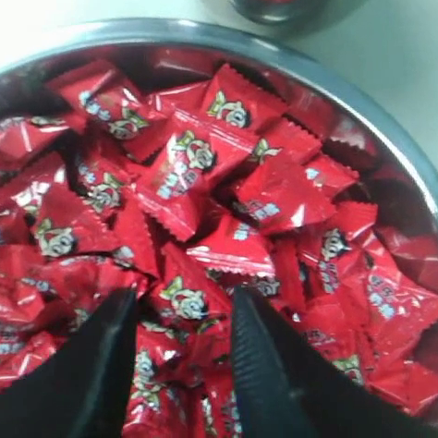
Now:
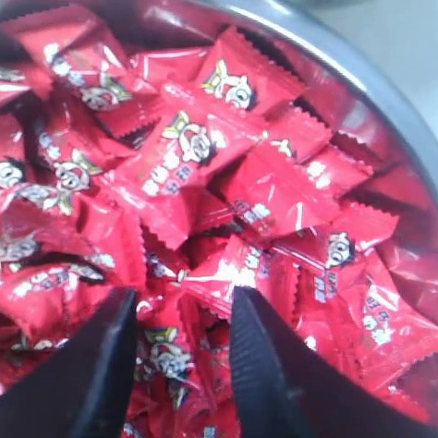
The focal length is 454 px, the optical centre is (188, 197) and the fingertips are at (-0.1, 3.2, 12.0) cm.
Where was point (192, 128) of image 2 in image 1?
[197, 143]
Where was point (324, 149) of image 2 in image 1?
[316, 156]
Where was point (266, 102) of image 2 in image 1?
[258, 120]
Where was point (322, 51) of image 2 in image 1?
[303, 76]
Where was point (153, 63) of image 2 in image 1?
[164, 99]
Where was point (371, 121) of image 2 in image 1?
[358, 129]
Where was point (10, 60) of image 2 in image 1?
[54, 112]
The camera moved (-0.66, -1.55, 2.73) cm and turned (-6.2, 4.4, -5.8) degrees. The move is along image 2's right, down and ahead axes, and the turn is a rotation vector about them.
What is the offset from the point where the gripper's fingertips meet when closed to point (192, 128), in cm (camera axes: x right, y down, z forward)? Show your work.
In image 1: (197, 143)
Lens distortion: small
Corrected for the turn = (197, 143) rotated by (6.2, -4.4, 5.8) degrees = (170, 92)
Shift in y = 92 − 128 = -36 px
Pixels from centre = 92 − 197 = -105 px
Depth = (focal length × move down − pixels from centre × move ahead) ÷ shift = (454 × (-1.55) − (-105) × 2.73) ÷ (-36) = (-703.7 − (-286.65)) ÷ (-36) = -417.05 ÷ (-36) = 11.6 cm
Right of the camera = (x − centre x) × depth ÷ focal length = (192 − 188) × 11.6 ÷ 454 = 0.1 cm
Down from the camera = (y − centre y) × depth ÷ focal length = (128 − 197) × 11.6 ÷ 454 = -1.8 cm
From the fingertips = (right, down, depth) − fingertips = (0.1, -1.8, 11.6) − (-0.1, 3.2, 12.0) = (0.2, -5.0, -0.4) cm
Between the fingers? no
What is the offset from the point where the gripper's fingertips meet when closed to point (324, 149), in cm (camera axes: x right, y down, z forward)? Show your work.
In image 1: (316, 156)
Lens distortion: small
Corrected for the turn = (316, 156) rotated by (6.2, -4.4, 5.8) degrees = (287, 119)
Shift in x = 287 − 324 = -37 px
Pixels from centre = 287 − 188 = 99 px
Depth = (focal length × move right − pixels from centre × move ahead) ÷ shift = (454 × (-0.66) − 99 × 2.73) ÷ (-37) = (-299.64 − 270.27) ÷ (-37) = -569.91 ÷ (-37) = 15.4 cm
Right of the camera = (x − centre x) × depth ÷ focal length = (324 − 188) × 15.4 ÷ 454 = 4.6 cm
Down from the camera = (y − centre y) × depth ÷ focal length = (149 − 197) × 15.4 ÷ 454 = -1.6 cm
From the fingertips = (right, down, depth) − fingertips = (4.6, -1.6, 15.4) − (-0.1, 3.2, 12.0) = (4.7, -4.8, 3.4) cm
Between the fingers? no
